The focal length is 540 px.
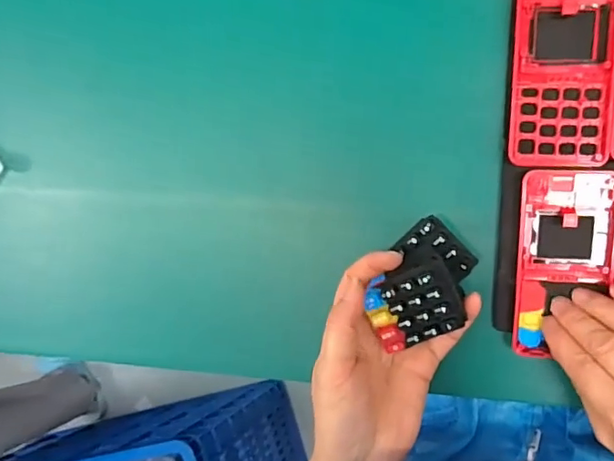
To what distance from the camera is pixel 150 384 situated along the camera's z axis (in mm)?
1408

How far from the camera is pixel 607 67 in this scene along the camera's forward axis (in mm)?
315

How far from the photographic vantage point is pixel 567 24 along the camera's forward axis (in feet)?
1.125

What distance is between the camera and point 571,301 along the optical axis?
0.315 metres

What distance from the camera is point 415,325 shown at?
1.052 feet

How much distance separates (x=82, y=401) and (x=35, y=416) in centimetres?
10.7

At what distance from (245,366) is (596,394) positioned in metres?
0.520

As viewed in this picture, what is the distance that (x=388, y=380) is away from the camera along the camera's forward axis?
0.332 metres

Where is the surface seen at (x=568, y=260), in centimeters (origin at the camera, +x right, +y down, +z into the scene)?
(17.3, 1.9, 32.8)

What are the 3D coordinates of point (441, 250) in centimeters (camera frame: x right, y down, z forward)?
(8.5, 1.4, 32.7)

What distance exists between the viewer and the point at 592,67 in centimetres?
32.0

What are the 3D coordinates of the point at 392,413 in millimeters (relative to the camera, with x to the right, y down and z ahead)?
(54, 115, 319)

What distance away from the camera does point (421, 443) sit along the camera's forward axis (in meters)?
0.378

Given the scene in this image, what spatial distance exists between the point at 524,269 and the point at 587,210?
56mm

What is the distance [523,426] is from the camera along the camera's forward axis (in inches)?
14.95
